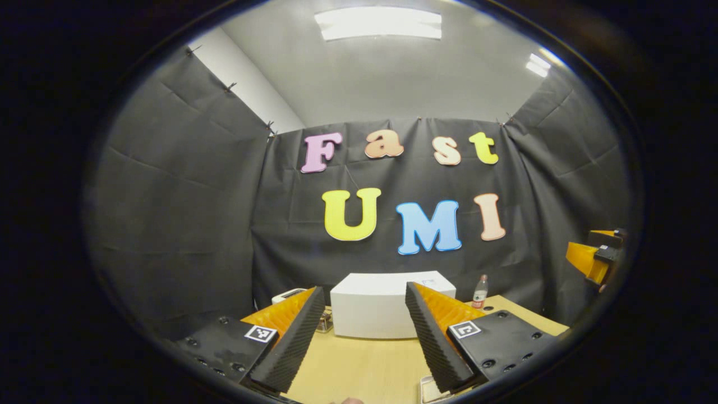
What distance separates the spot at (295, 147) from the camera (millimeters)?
1267 millimetres
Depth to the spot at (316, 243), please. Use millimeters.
995 millimetres
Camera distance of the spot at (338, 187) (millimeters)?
1108 millimetres
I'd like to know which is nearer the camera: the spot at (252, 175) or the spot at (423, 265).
the spot at (423, 265)
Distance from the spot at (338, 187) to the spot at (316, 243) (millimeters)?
412 millimetres
